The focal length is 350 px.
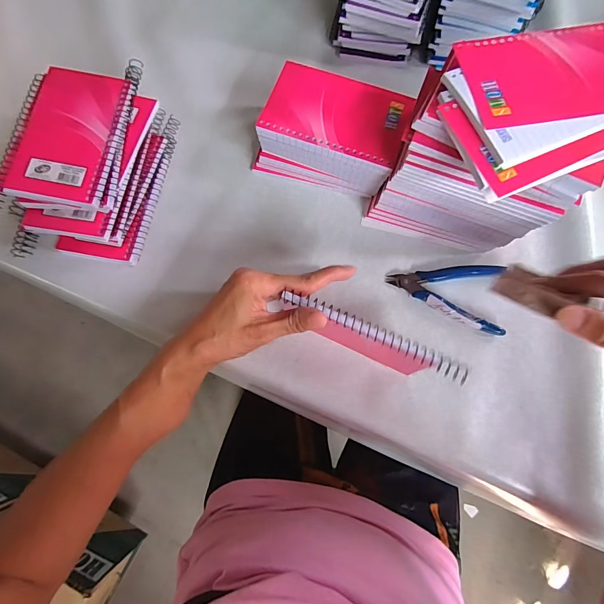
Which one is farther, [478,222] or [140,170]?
[140,170]

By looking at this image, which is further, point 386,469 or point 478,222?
point 386,469

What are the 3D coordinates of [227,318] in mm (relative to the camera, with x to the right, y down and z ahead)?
(-56, 12, 266)

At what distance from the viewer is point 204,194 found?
1.278 ft

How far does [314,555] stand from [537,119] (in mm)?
405

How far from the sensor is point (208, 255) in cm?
37.1

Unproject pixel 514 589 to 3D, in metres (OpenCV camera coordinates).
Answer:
(0.623, 0.841, 1.039)

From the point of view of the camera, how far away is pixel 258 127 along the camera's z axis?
32.6cm

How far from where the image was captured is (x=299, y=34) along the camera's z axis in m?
0.452

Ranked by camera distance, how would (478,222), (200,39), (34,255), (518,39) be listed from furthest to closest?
(200,39), (34,255), (478,222), (518,39)

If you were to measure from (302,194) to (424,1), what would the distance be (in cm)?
22.5

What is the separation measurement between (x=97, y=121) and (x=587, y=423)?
0.532m

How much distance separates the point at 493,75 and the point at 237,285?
0.238 m

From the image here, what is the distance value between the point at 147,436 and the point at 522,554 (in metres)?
1.265

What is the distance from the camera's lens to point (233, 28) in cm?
45.7

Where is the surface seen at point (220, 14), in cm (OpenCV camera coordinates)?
(-10.5, -37.4, 46.2)

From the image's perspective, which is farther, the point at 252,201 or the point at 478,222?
the point at 252,201

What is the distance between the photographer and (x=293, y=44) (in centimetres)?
44.8

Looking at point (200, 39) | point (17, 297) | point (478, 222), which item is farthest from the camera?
point (17, 297)

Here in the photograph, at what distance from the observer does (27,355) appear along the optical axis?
3.886ft

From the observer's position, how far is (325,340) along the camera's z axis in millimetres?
341

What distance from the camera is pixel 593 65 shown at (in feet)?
0.838

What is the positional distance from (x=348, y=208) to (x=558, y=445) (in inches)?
11.81
